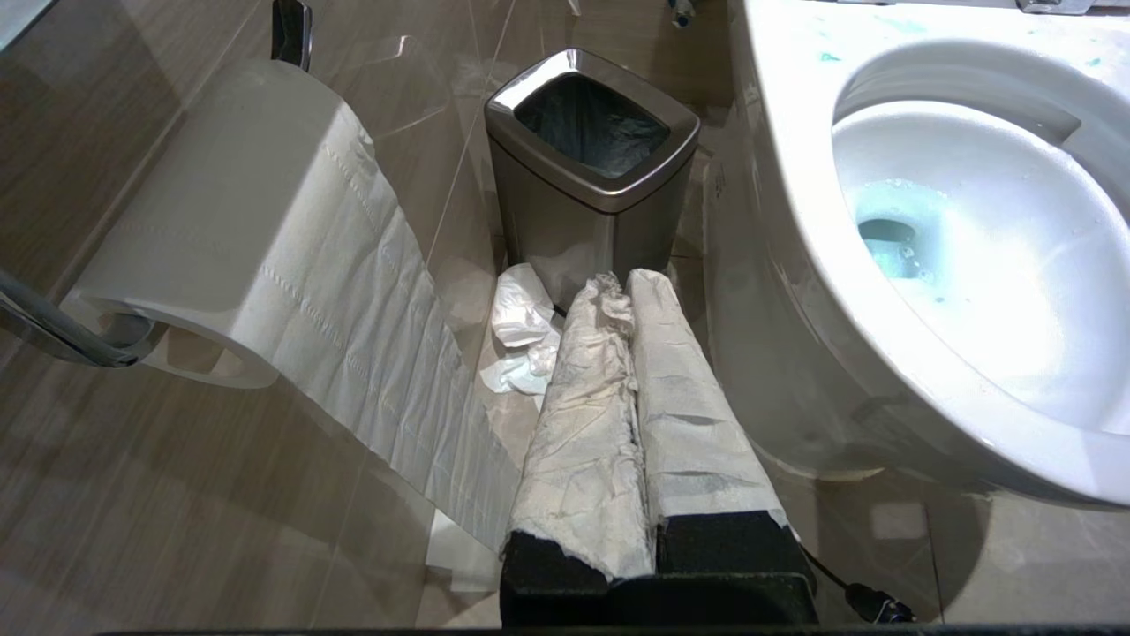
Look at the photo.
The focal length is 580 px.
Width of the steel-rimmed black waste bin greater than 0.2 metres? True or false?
true
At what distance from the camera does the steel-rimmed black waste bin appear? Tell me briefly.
The steel-rimmed black waste bin lies at roughly 0.62 metres from the camera.
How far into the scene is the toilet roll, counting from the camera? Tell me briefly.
The z-distance from the camera to the toilet roll is 0.18 metres.
